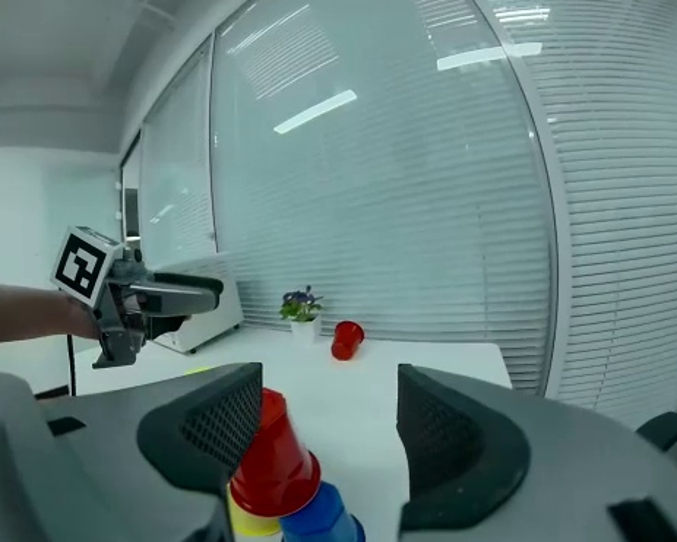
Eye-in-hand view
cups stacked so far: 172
Q: What depth would a depth sensor at the camera report for the spot at pixel (142, 200)?
A: 127.3 cm
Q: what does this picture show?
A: a gripper's view of a white table with colorful plastic cups, a small potted plant and another hand-held gripper, next to big windows with blinds.
Q: If you measured from the camera, would the spot at pixel (477, 85) or the spot at pixel (145, 288) be closer?
A: the spot at pixel (145, 288)
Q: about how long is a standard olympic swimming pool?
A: it's 50 meters long.
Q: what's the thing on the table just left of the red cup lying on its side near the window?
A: it's a small potted plant with purple flowers in a white pot.
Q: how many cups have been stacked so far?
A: 172 cups
Q: Depth of the spot at pixel (329, 79) minus depth of the red cup at (272, 459)?
A: 40.2 cm
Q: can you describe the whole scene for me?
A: it's an indoor room with a white table set against large glass panels with blinds behind them. red, blue and yellow cups sit close to the camera's gripper, while another red cup and a potted plant are further back. on the left, someone's arm reaches in by a second gripper with a black and white square marker on it.
